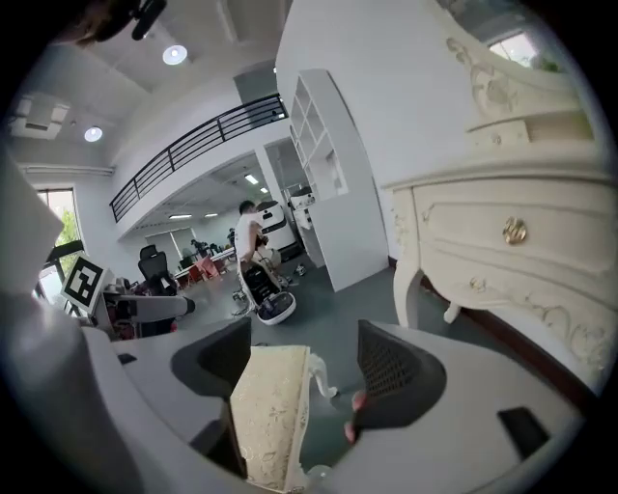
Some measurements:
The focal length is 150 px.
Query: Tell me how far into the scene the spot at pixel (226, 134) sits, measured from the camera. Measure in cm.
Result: It's 271.9 centimeters away.
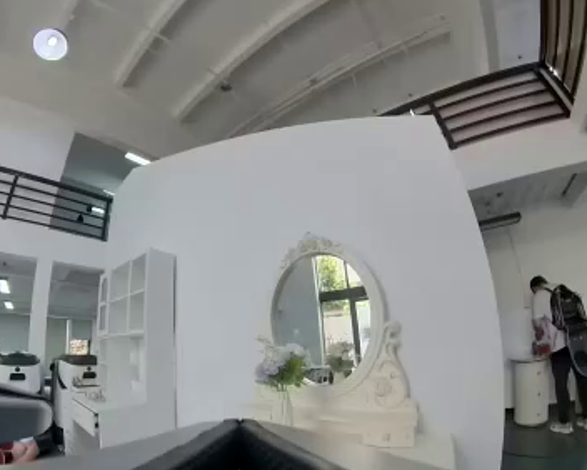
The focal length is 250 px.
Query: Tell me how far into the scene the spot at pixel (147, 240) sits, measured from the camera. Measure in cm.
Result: It's 222.1 centimeters away.
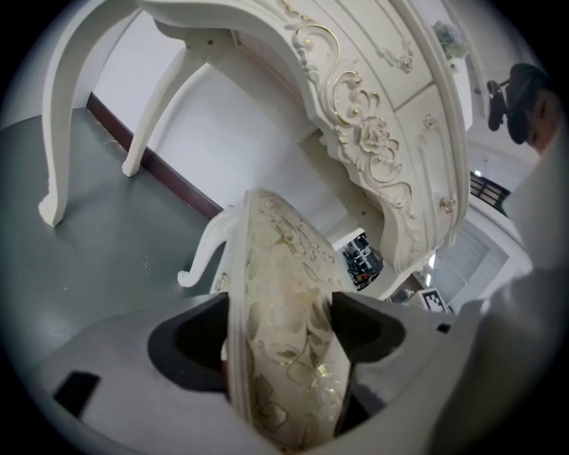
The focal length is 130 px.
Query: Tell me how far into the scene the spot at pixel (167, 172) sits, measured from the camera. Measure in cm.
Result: It's 52.3 centimeters away.
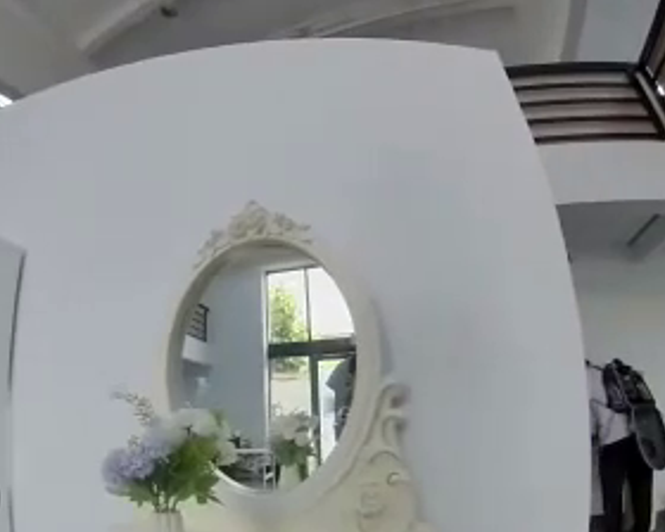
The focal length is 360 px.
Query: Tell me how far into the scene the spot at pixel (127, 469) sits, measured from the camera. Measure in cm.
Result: It's 36.6 centimeters away.
